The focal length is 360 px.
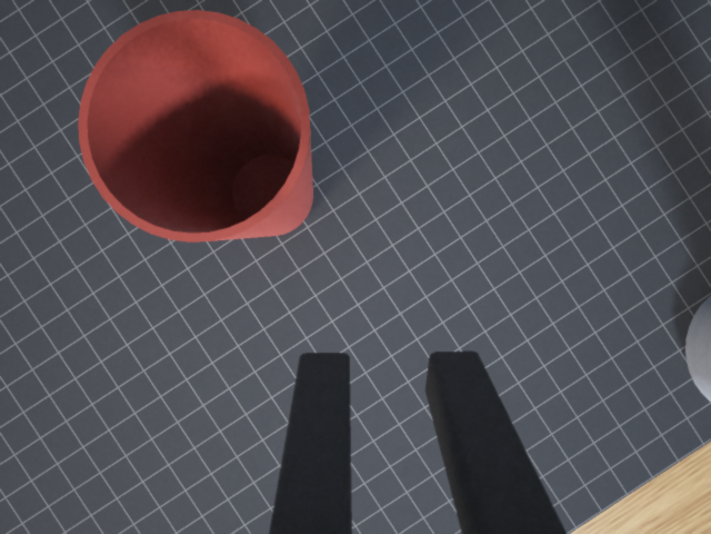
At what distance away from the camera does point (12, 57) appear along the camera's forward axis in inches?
9.29

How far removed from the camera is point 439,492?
23.8 centimetres

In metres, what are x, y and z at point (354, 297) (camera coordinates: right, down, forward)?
(0.000, 0.020, 0.237)

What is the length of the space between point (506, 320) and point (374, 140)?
0.146 metres

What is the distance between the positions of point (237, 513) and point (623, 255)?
30.5cm

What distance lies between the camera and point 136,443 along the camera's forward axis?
237mm

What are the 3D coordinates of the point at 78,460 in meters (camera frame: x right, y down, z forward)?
(-0.181, 0.126, 0.237)

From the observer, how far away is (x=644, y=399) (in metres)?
0.238

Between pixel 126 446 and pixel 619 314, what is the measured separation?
13.17 inches

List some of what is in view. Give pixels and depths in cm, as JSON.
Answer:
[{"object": "cup", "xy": [199, 130], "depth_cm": 17.9}]

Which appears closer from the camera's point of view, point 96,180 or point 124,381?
point 96,180

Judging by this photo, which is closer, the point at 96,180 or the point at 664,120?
the point at 96,180

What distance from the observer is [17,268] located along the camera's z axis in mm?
236

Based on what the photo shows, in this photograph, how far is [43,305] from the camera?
236 millimetres

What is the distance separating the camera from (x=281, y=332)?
0.237m

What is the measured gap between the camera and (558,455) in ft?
0.781

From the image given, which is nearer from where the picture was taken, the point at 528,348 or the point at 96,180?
the point at 96,180

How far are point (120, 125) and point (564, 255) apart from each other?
0.826ft
